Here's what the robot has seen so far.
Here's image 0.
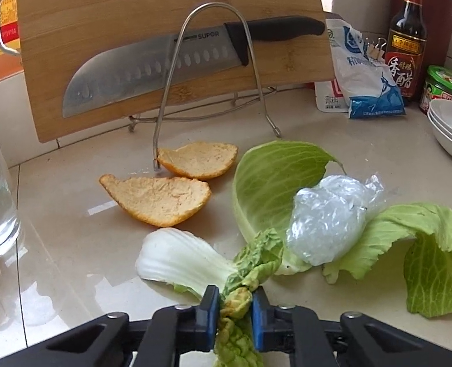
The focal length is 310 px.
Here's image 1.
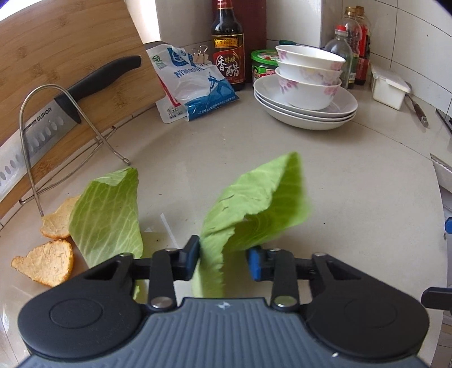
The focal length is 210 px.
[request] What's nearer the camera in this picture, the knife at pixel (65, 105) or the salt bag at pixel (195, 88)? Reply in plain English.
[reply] It looks like the knife is nearer.
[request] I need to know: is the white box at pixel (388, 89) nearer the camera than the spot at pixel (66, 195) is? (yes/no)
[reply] no
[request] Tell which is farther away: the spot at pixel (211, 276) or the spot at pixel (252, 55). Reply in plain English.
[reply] It would be the spot at pixel (252, 55).
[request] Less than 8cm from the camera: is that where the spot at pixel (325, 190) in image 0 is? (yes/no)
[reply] no
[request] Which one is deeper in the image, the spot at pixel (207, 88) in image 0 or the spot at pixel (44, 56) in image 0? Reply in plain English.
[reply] The spot at pixel (207, 88) in image 0 is more distant.
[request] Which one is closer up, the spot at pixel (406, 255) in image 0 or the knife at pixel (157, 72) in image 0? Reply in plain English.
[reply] The spot at pixel (406, 255) in image 0, by the look of it.
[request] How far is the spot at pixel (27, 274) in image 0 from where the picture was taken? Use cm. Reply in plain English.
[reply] I'd estimate 19.2cm.
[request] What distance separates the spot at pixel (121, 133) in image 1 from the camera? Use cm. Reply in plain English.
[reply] I'd say 33.2cm.
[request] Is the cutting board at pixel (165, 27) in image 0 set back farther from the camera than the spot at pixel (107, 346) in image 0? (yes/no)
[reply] yes
